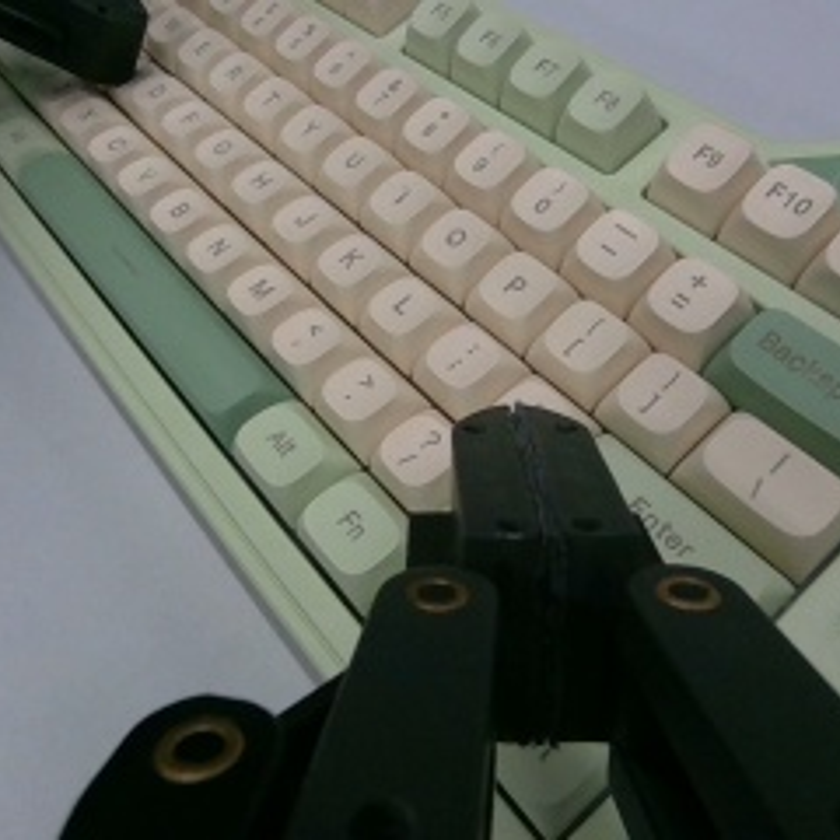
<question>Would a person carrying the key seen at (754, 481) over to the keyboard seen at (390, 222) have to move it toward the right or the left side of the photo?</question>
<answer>left</answer>
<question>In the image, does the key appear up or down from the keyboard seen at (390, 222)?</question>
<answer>down</answer>
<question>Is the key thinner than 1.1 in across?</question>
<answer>yes</answer>
